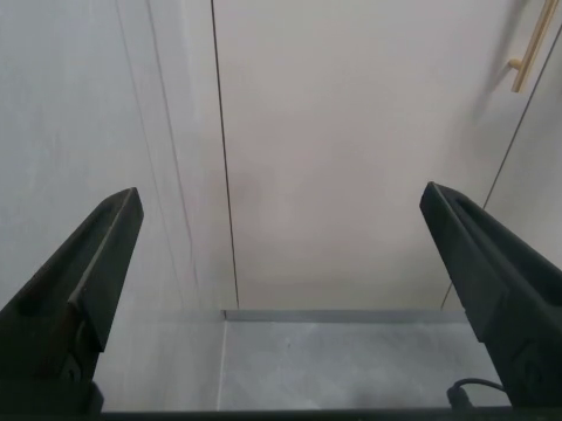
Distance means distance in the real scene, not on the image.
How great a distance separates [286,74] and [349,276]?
1.369 ft

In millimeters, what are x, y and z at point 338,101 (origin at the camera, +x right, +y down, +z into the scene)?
(76, -145, 516)

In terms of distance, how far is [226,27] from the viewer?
44.2 cm

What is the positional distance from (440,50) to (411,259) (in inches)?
14.95

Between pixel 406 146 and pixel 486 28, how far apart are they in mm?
171

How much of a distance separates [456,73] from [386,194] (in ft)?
0.658

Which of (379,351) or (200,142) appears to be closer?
(200,142)

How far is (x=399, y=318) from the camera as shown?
88.1 centimetres

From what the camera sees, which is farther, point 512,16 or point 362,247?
point 362,247

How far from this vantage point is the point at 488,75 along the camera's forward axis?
0.513 metres

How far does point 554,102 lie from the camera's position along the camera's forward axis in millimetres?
545

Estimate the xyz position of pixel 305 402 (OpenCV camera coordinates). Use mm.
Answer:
(45, 364, 717)

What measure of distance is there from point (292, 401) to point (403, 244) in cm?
35.9

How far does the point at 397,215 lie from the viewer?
0.658 metres

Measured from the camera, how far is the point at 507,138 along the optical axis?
1.897 feet

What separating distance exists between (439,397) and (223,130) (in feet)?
2.118

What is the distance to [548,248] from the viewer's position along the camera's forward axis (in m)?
0.727

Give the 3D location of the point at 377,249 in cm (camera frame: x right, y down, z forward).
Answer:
(17.4, 7.2, 70.5)

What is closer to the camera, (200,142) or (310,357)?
(200,142)

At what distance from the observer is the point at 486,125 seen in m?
0.562

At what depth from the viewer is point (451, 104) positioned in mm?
537
